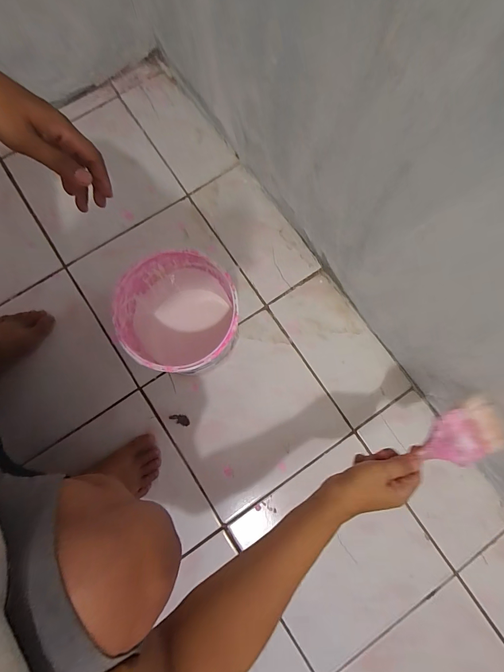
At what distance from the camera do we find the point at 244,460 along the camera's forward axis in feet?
2.028

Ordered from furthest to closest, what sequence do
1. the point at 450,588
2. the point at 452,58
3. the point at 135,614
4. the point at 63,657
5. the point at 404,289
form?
the point at 450,588
the point at 404,289
the point at 452,58
the point at 135,614
the point at 63,657

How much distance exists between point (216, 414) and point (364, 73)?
0.547m

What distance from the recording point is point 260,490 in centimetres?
60.8

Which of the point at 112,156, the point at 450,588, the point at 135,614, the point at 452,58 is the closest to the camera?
the point at 135,614

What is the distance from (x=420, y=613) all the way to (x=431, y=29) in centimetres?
81.7

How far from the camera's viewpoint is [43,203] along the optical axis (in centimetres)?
69.5

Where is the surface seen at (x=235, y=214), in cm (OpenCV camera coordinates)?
(-3.6, -26.5, 71.2)

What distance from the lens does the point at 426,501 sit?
60.1 centimetres

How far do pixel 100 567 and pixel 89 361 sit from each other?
615 millimetres

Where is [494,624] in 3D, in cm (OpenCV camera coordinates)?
(43.5, 51.6, 58.5)

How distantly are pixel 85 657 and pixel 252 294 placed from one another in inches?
21.84

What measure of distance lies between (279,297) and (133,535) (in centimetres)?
50.0

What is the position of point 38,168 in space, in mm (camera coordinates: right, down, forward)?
(-454, -357, 693)

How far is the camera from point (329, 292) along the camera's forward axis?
2.220ft

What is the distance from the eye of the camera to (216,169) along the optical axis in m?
0.718

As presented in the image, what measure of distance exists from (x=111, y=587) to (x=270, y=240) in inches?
24.34

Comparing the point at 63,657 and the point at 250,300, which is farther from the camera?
the point at 250,300

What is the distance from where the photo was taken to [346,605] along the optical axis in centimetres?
57.6

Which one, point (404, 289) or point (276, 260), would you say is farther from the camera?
point (276, 260)

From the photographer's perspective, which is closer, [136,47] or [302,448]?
[302,448]

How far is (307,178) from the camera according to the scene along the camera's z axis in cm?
54.0

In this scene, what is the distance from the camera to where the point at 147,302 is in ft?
2.178
